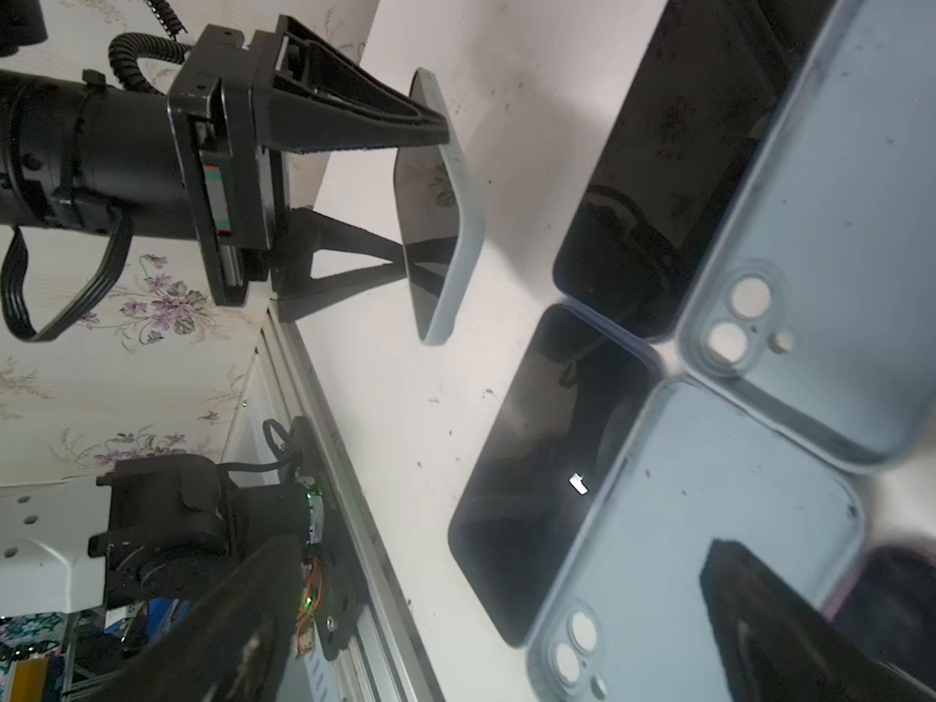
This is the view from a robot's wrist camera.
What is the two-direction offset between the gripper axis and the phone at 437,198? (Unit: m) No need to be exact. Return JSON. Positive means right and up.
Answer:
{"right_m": -0.02, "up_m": 0.03}
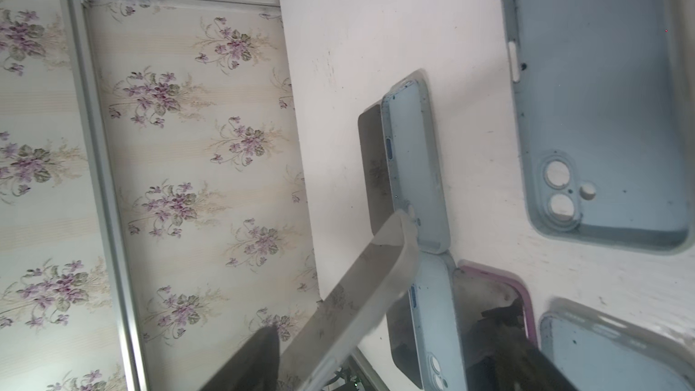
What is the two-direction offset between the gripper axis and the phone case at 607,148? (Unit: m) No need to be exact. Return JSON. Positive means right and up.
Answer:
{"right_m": 0.11, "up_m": 0.03}
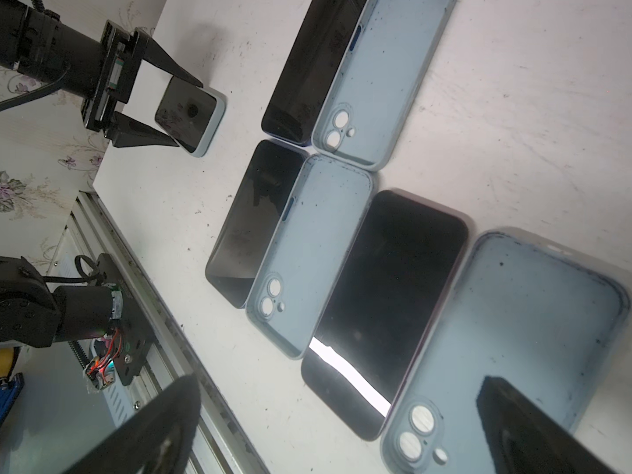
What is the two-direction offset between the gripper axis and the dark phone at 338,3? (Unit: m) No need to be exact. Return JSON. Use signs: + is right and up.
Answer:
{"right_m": 0.01, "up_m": 0.13}
